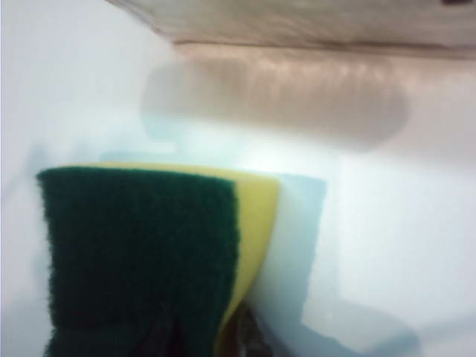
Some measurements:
The axial distance from the jaws to the sponge at (x=142, y=252) is 11 mm.
The lateral shift required before the jaws line up with the sponge at (x=142, y=252) is 21 mm to the left.
